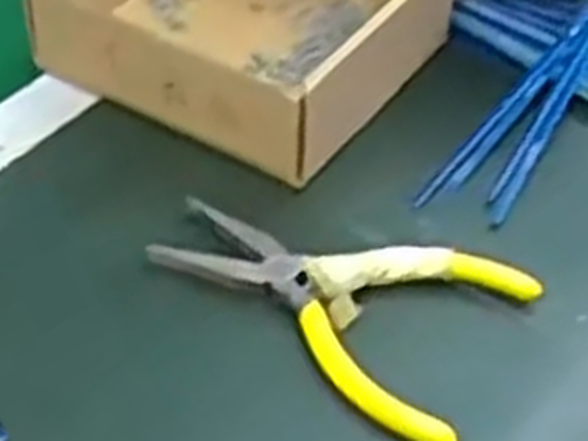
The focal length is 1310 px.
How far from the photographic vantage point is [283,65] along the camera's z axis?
2.123ft

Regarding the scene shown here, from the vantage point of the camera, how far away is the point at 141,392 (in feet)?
1.642

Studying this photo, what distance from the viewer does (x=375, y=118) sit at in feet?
2.033

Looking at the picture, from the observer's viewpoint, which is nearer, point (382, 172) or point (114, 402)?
point (114, 402)

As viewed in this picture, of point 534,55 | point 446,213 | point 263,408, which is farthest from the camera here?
point 534,55

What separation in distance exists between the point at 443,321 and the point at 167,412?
0.116m

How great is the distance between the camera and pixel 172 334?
0.520m

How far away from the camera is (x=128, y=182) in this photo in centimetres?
58.7

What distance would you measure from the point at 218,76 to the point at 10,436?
0.187 meters

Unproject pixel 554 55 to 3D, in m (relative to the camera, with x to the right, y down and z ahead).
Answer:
(0.124, -0.079, 0.639)

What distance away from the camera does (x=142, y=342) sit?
518 millimetres

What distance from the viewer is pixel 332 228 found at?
1.905ft

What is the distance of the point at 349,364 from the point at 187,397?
63mm

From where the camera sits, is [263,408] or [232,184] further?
[232,184]

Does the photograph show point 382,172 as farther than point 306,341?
Yes

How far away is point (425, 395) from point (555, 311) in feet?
0.230

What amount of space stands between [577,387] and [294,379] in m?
0.108

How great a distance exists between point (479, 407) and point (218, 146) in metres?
0.171

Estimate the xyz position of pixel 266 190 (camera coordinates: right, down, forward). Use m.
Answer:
(-0.012, -0.013, 0.594)

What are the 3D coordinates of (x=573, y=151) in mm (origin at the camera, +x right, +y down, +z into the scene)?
(126, -32, 606)

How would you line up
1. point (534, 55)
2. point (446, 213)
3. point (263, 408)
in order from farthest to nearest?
point (534, 55)
point (446, 213)
point (263, 408)

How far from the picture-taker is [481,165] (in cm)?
59.2

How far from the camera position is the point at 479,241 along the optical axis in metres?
0.572
